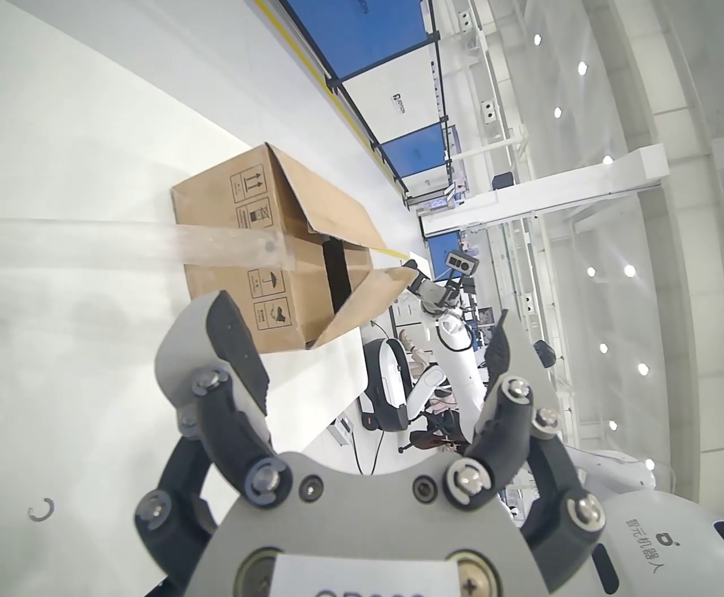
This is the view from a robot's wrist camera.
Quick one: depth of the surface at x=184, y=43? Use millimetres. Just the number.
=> 1117
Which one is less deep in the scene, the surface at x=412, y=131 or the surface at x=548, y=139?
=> surface at x=412, y=131
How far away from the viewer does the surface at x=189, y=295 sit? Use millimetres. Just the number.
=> 353
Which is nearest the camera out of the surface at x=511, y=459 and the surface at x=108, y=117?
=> surface at x=511, y=459
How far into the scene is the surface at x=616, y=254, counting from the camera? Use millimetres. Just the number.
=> 5968
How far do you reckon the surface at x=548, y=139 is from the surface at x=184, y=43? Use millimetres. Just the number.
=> 7376
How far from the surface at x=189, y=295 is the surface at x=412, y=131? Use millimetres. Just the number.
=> 4234
